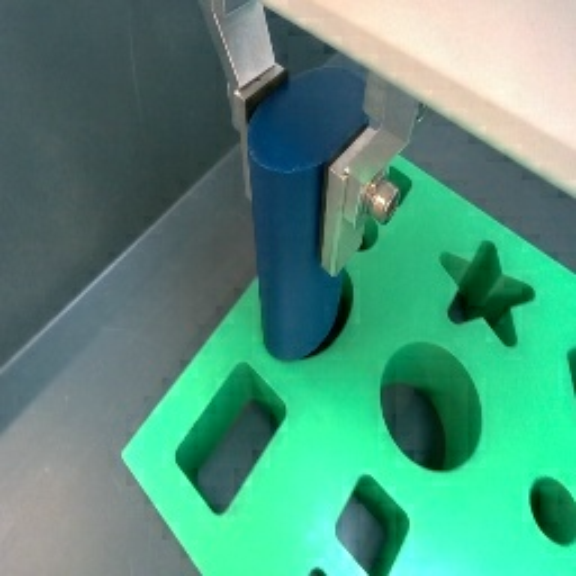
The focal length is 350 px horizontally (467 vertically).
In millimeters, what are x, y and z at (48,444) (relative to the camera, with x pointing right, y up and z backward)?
(-152, -76, -226)

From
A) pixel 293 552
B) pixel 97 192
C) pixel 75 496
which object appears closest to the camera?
pixel 293 552

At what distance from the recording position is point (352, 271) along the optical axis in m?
0.217

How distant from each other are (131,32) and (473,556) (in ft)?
0.971

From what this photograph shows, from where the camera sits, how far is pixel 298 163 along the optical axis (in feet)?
0.359

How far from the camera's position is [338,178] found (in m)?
0.107

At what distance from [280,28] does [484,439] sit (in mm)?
290

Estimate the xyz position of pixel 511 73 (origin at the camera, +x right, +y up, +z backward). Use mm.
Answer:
(41, 29, -63)

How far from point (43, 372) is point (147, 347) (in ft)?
0.239

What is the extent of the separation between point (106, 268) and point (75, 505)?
0.431 feet

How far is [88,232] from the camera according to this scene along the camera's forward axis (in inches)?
10.28

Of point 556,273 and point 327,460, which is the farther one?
point 556,273

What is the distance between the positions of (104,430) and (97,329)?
59mm

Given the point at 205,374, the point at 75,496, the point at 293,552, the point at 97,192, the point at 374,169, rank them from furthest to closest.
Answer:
the point at 97,192
the point at 75,496
the point at 205,374
the point at 293,552
the point at 374,169

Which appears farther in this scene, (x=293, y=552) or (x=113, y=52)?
(x=113, y=52)

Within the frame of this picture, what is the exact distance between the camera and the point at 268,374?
192 millimetres

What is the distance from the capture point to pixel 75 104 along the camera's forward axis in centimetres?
22.5

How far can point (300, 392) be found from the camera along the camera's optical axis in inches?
7.38

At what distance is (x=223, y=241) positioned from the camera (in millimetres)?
289

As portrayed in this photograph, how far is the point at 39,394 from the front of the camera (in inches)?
9.43

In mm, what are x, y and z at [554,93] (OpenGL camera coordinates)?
(47, 25, -59)

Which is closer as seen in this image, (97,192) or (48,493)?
(48,493)

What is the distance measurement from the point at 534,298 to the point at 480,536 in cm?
11.2
